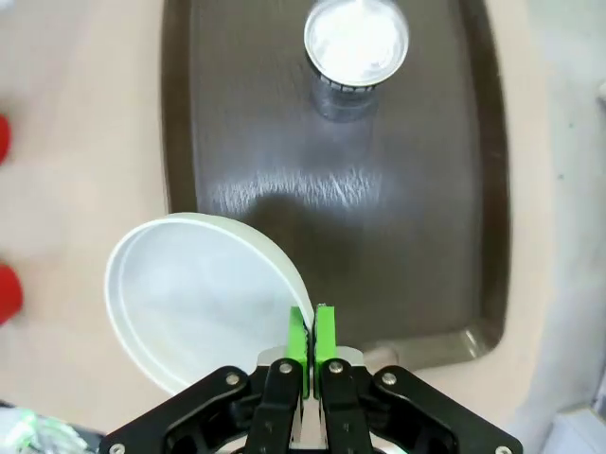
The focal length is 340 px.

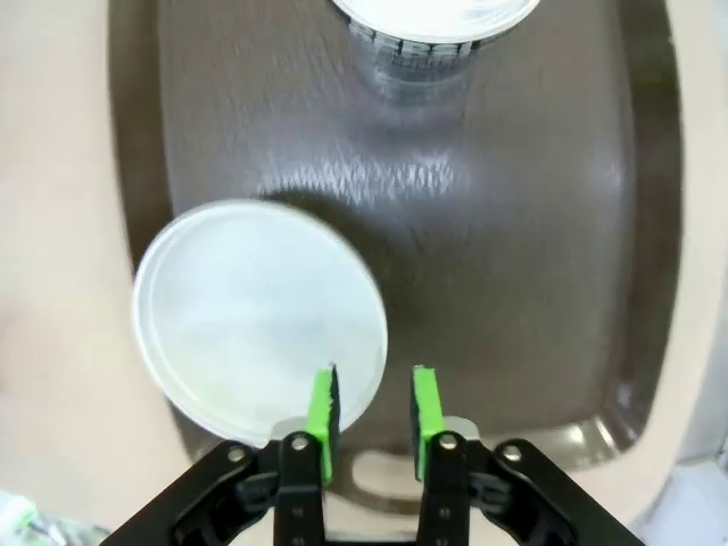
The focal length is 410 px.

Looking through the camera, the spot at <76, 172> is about 8 in away.
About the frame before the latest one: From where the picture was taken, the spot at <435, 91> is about 10 in away.
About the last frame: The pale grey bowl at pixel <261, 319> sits 8 in from the camera.
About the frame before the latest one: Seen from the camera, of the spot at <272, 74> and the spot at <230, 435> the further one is the spot at <272, 74>.
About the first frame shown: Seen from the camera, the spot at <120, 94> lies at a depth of 11 in.
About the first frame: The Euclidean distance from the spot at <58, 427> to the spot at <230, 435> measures 30 in.
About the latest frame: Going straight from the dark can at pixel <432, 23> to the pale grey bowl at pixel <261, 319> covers 7 in.
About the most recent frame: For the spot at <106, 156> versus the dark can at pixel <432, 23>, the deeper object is the spot at <106, 156>.
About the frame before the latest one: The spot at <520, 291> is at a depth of 12 in.
